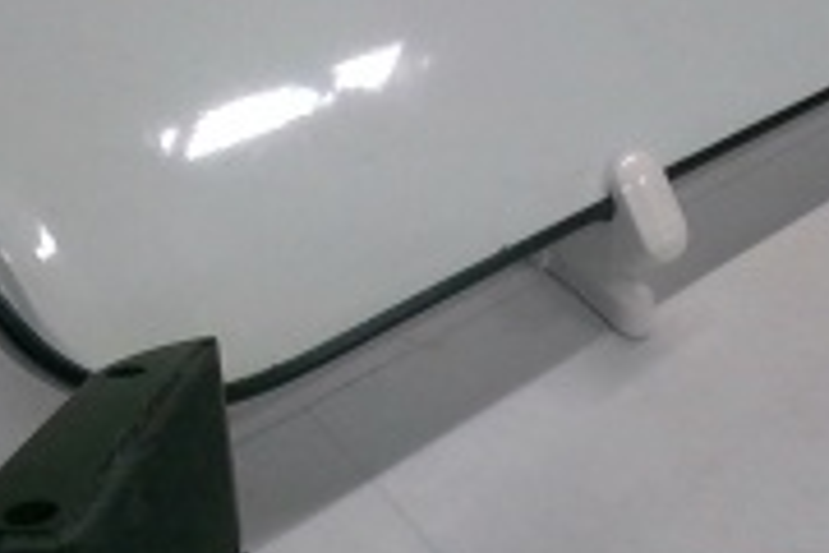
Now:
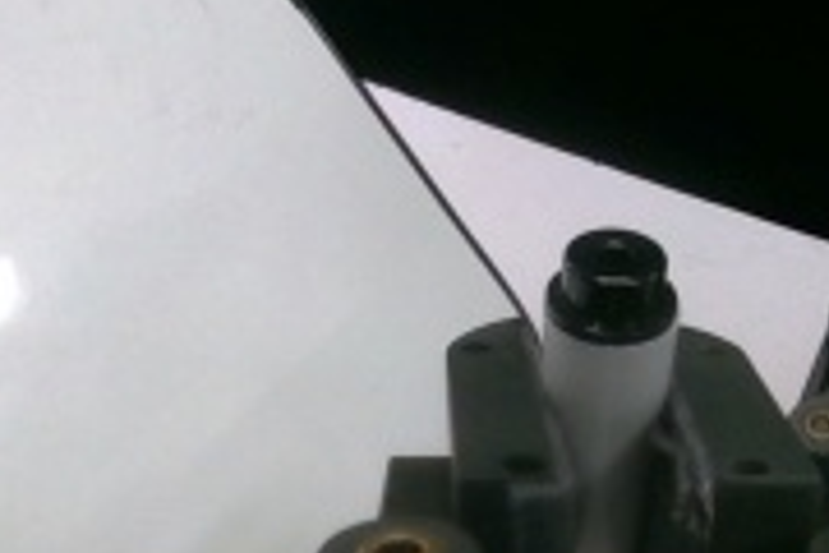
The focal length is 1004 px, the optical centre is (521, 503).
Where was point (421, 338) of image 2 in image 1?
out of view
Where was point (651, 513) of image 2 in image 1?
on the gripper
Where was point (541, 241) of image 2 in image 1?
out of view
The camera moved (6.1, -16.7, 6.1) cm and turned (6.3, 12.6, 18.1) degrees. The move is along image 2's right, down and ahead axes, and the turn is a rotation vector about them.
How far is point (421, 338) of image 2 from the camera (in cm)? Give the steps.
Match in image 1: out of view, so can't triangulate
Depth by eye ≈ 28.8 cm
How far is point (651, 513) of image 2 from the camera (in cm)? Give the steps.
Match in image 1: it moves with the camera, so can't triangulate
Depth by eye ≈ 9.9 cm
